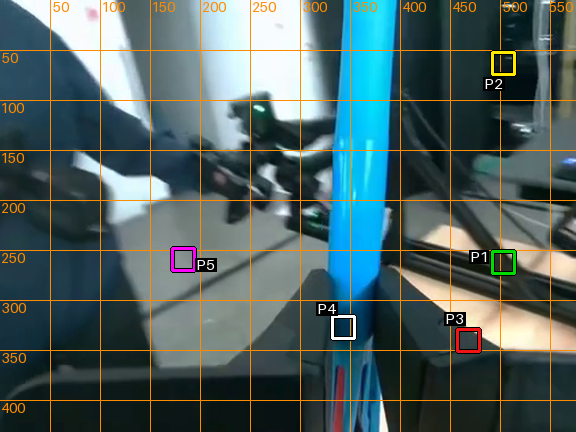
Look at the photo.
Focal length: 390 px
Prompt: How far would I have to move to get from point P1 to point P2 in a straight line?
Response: Around 3.19 meters.

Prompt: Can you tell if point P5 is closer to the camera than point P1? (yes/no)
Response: no

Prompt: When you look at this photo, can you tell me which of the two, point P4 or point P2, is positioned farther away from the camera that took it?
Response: Probably point P2.

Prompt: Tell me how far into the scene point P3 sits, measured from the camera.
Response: I'd say 0.06 meters.

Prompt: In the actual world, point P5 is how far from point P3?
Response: Somewhere around 2.71 meters.

